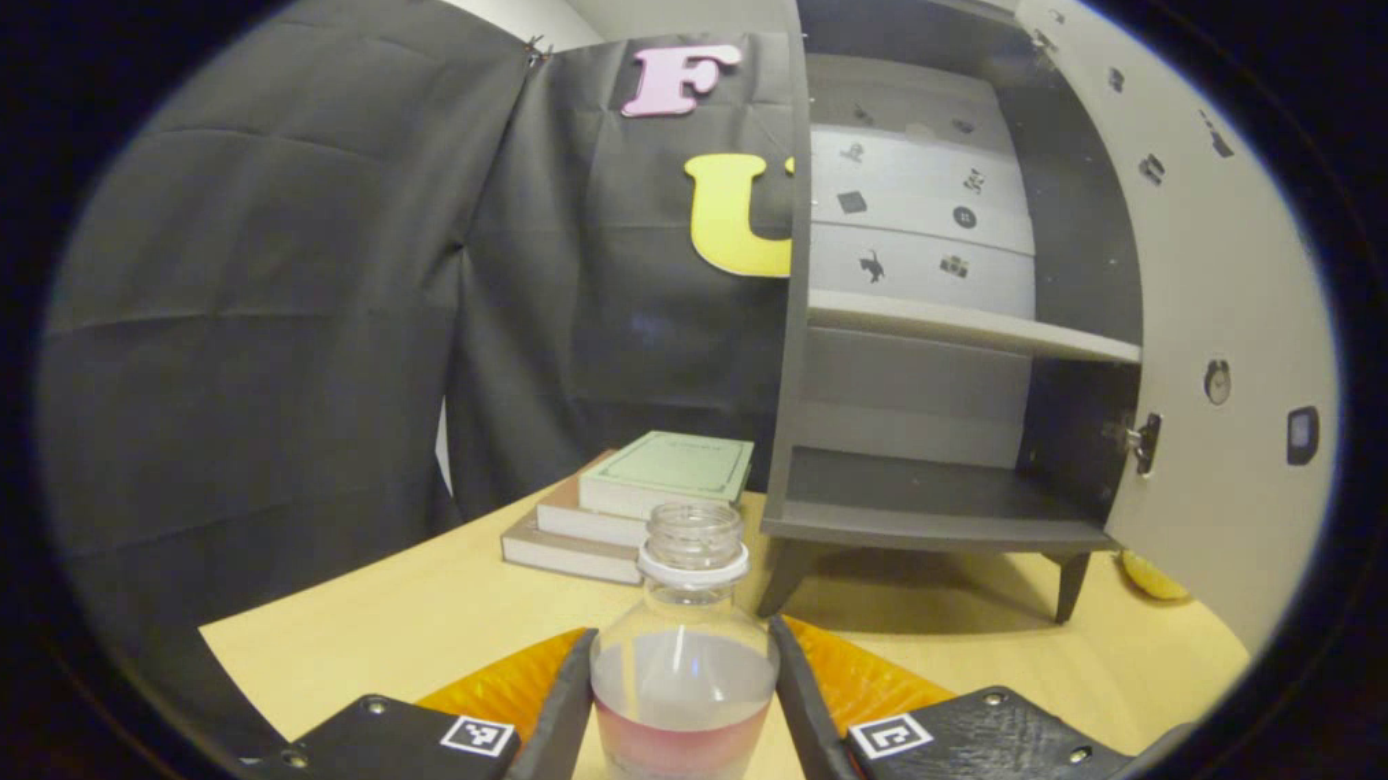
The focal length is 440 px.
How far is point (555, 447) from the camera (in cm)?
90.9
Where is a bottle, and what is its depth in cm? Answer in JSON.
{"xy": [683, 661], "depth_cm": 9.8}
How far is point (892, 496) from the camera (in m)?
0.420
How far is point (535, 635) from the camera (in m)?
0.350
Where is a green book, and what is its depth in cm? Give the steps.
Location: (670, 465)
Endpoints: (583, 474), (747, 474)
Apparent span = 747 - 583 = 164 px
Physical span ≈ 20.0 cm
Distance = focal length * physical span / apparent span = 440 * 20.0 / 164 = 53.7 cm
